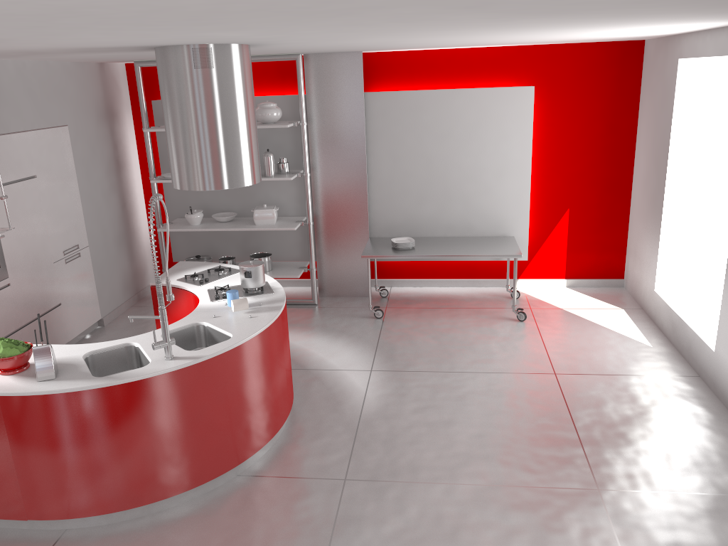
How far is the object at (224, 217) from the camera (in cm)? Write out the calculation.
Edge pixels: (211, 216), (236, 214)
Real size ≈ 27.2 cm
Size in pixels = sqrt((236 - 211)^2 + (216 - 214)^2) = 25 px
Focal length ≈ 630 px
Depth = focal length * real size / size in pixels = 630 * 27.2 / 25 = 685.4 cm
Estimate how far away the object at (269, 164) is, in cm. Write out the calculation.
Edge pixels: (268, 148), (269, 177)
Real size ≈ 28.7 cm
Size in pixels = sqrt((269 - 268)^2 + (177 - 148)^2) = 29 px
Depth = focal length * real size / size in pixels = 630 * 28.7 / 29 = 623.5 cm
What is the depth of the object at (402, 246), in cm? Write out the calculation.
Edge pixels: (392, 246), (414, 246)
Real size ≈ 22.4 cm
Size in pixels = 414 - 392 = 22 px
Depth = focal length * real size / size in pixels = 630 * 22.4 / 22 = 641.5 cm
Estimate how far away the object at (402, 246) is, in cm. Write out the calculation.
Edge pixels: (392, 247), (414, 247)
Real size ≈ 22.4 cm
Size in pixels = 414 - 392 = 22 px
Depth = focal length * real size / size in pixels = 630 * 22.4 / 22 = 641.5 cm
